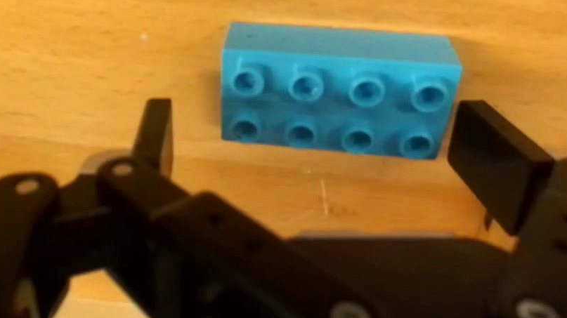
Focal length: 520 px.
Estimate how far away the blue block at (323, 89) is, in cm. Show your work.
True size ~ 6.8 cm
Edges: (221, 82), (453, 99)
Size in pixels = sqrt((453 - 221)**2 + (99 - 82)**2) = 233 px
Distance = focal length * true size / size in pixels = 520 * 6.8 / 233 = 15.2 cm
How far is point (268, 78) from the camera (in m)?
0.16
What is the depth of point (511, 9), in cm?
15.5
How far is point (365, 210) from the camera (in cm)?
20.6
